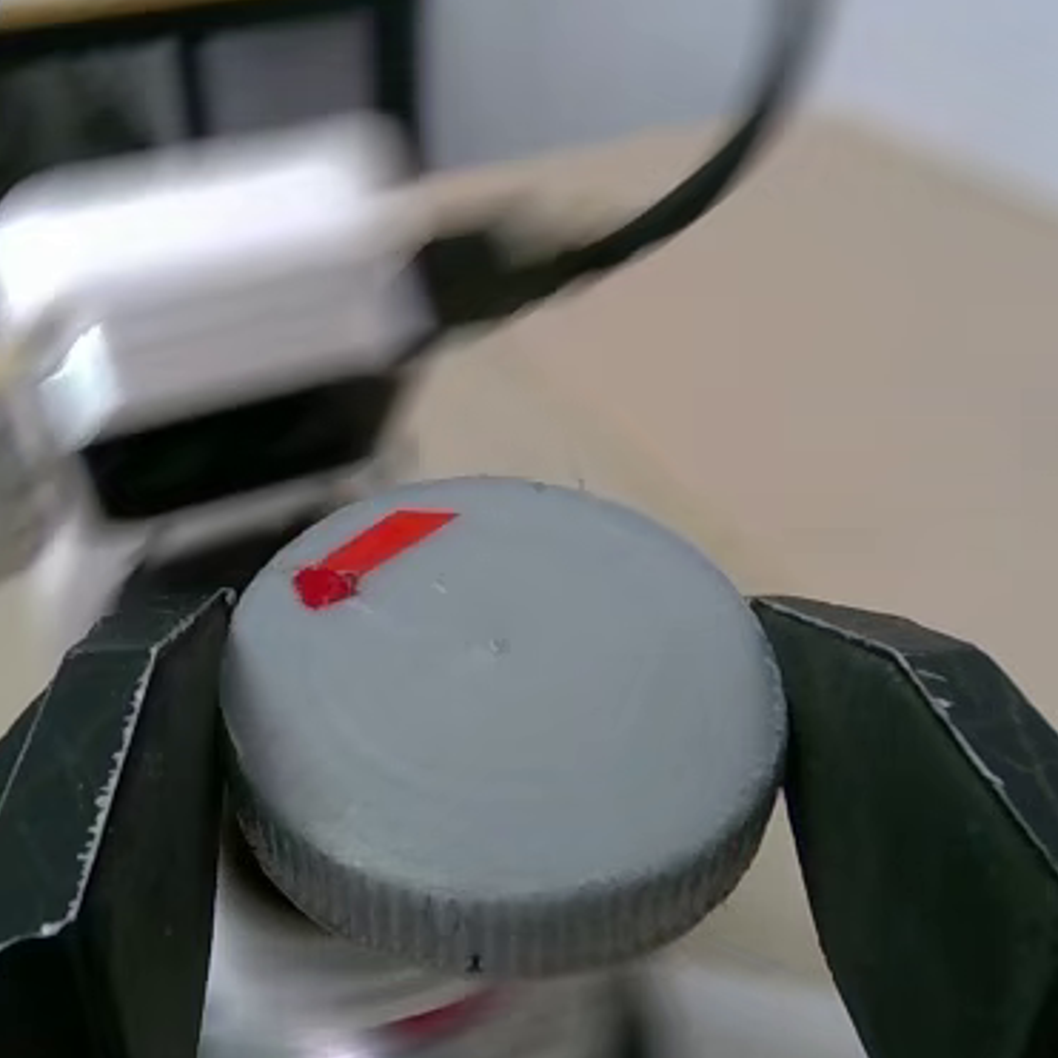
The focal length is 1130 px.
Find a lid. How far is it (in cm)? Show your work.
Pixel: (503, 708)
Endpoints: (226, 727), (785, 727)
Apparent span = 785 - 226 = 559 px
Physical span ≈ 4.4 cm
Distance from the camera = focal length * physical span / apparent span = 1130 * 4.4 / 559 = 8.9 cm
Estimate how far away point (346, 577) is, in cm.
10.4
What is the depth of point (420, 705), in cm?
9.1
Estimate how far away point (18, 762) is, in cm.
6.8
